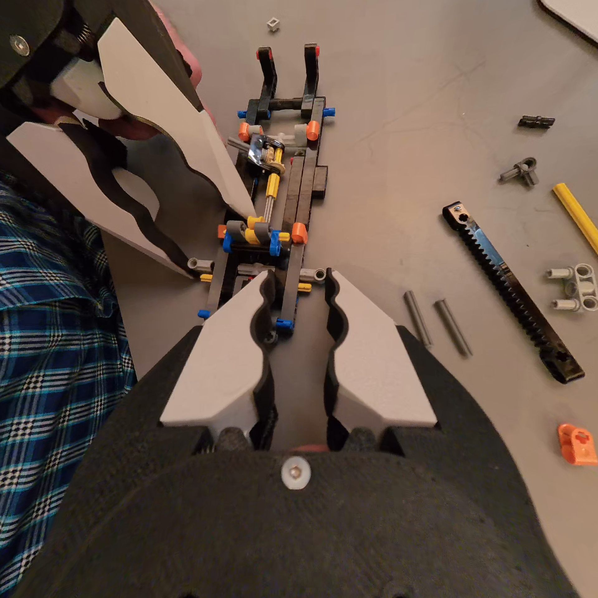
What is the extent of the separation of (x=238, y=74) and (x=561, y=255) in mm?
265

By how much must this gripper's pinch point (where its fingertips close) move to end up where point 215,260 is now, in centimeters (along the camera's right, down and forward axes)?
(-5.9, -1.2, 2.2)

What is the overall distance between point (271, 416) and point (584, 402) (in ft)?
0.492

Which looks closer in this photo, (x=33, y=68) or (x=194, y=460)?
(x=194, y=460)

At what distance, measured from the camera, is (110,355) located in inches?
6.57

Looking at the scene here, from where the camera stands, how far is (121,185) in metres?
0.156

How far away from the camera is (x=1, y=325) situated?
11.1 centimetres

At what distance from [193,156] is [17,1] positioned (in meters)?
0.072

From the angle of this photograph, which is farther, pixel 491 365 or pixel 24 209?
pixel 24 209

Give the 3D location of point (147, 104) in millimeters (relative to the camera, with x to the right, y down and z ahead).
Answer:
(-70, -90, 116)

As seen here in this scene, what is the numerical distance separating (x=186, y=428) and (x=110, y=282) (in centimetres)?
18.6

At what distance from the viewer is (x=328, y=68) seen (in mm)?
194

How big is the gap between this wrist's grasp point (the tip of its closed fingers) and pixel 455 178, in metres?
0.112

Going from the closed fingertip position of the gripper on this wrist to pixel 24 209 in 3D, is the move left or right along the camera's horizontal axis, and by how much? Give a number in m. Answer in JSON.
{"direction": "left", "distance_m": 0.176}

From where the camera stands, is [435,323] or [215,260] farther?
[215,260]

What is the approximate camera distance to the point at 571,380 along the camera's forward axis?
0.113 meters

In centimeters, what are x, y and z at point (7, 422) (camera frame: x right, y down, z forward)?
(-13.0, 5.5, 11.2)

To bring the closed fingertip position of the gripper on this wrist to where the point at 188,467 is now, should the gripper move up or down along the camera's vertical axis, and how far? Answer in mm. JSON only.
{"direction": "down", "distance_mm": 48}

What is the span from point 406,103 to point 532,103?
0.240ft

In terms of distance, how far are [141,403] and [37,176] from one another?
13.5cm

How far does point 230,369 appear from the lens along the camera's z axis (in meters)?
0.076

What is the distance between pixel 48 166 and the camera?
121 mm

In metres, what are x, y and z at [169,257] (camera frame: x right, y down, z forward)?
(-0.078, -0.025, 0.152)

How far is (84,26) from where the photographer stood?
105 millimetres

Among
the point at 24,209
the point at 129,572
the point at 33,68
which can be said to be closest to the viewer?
the point at 129,572

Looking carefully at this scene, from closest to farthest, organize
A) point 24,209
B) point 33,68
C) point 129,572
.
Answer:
point 129,572 → point 33,68 → point 24,209

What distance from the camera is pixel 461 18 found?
179mm
